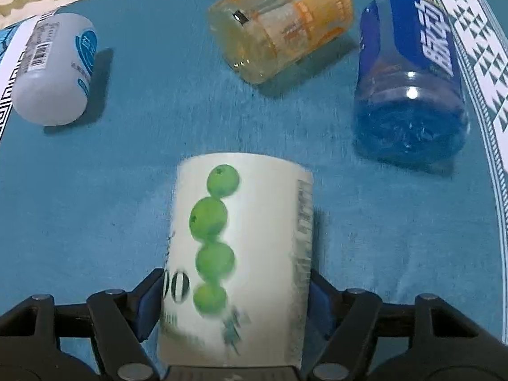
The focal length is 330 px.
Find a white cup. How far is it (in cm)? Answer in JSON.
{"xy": [235, 293], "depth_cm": 10.1}
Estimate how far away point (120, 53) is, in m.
0.250
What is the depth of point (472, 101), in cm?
18.1
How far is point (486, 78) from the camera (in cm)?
18.3
